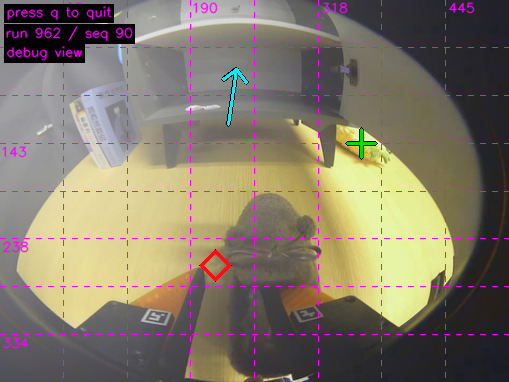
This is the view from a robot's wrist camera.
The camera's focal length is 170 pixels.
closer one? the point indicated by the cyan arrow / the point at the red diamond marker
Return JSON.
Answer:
{"value": "point at the red diamond marker"}
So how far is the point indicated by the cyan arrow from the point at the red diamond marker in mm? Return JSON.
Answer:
{"value_mm": 537}
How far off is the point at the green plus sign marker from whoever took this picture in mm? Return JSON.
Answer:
{"value_mm": 341}
